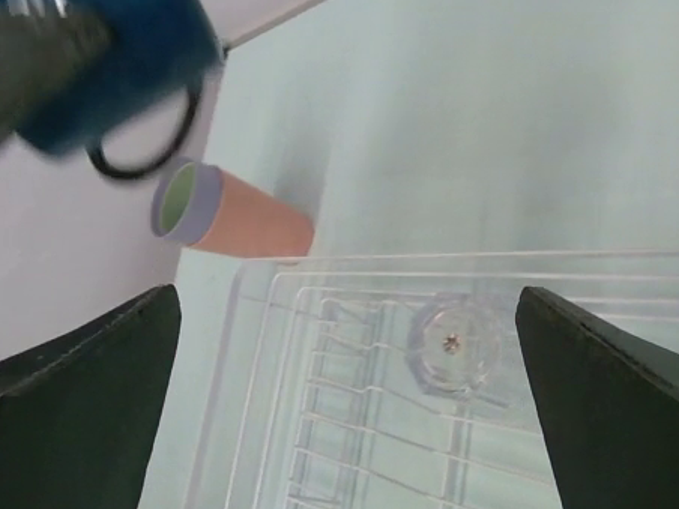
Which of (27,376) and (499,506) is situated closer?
(27,376)

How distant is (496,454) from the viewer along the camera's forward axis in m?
0.426

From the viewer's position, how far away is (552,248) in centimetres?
43.5

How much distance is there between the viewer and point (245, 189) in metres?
0.583

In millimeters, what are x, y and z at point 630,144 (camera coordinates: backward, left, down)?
(-409, -207, -78)

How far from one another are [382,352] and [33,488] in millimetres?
458

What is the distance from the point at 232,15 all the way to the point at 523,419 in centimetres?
73.8

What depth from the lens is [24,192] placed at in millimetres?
791

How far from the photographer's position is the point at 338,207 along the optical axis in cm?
62.9

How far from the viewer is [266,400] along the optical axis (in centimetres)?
63.4

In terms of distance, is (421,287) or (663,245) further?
(421,287)

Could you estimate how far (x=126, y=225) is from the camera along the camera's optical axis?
88.4cm

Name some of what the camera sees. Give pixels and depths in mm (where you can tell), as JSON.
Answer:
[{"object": "clear cup", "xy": [458, 341]}, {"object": "rack", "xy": [316, 439], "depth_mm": 566}]

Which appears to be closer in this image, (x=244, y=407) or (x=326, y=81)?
(x=244, y=407)

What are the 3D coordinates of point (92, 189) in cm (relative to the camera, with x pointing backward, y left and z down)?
(-85.1, 35.7, -9.4)

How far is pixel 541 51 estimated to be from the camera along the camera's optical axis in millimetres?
487

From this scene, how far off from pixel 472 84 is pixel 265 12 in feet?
1.486

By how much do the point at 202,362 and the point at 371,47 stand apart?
43.6 centimetres
